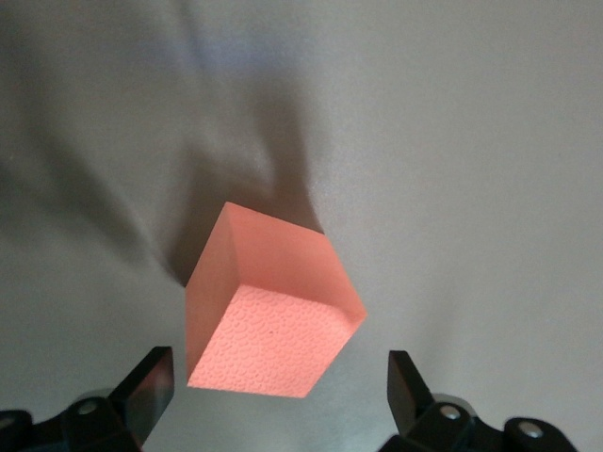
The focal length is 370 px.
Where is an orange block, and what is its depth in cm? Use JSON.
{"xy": [275, 308], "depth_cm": 13.9}
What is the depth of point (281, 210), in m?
0.188
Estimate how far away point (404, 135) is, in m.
0.182
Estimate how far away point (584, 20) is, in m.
0.172
